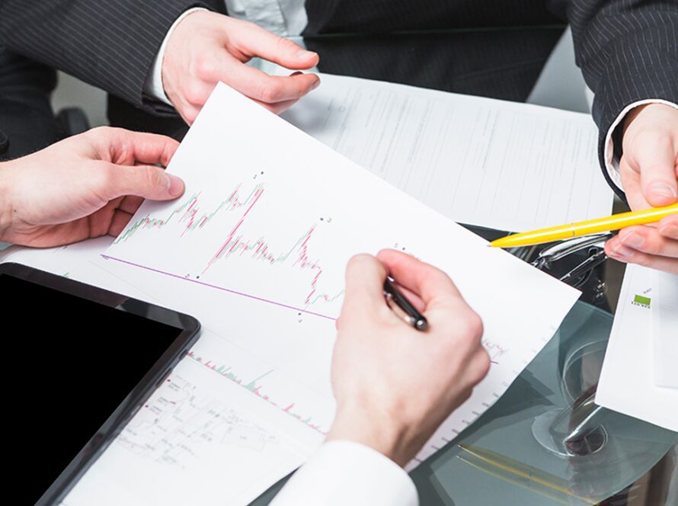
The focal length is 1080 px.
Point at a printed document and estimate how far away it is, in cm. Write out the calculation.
Position in the image: (463, 152)
Endpoints: (294, 106), (612, 193)
Span in the image = sqrt((612 - 294)^2 + (193 - 106)^2) = 330 px
True span: about 26.6 cm
Distance from the camera = focal length * true span / span in the image = 1080 * 26.6 / 330 = 87.1 cm
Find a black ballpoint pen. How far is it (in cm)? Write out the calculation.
Position in the image: (404, 306)
Endpoints: (384, 281), (425, 329)
Span in the image = sqrt((425 - 384)^2 + (329 - 281)^2) = 63 px
True span: about 3.8 cm
Distance from the camera = focal length * true span / span in the image = 1080 * 3.8 / 63 = 65.1 cm
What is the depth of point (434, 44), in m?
1.048
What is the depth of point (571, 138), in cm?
88.5
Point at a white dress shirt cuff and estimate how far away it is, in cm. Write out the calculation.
Position in the image: (157, 65)
Endpoints: (151, 96), (188, 9)
Span in the image = sqrt((188 - 151)^2 + (96 - 9)^2) = 95 px
True span: about 8.0 cm
Distance from the camera = focal length * true span / span in the image = 1080 * 8.0 / 95 = 90.9 cm
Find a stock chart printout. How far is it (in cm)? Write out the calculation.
Position in the image: (304, 249)
Endpoints: (144, 203), (551, 333)
Span in the image = sqrt((551 - 144)^2 + (333 - 203)^2) = 427 px
True span: about 29.6 cm
Distance from the camera = focal length * true span / span in the image = 1080 * 29.6 / 427 = 74.9 cm
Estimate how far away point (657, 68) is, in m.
0.808
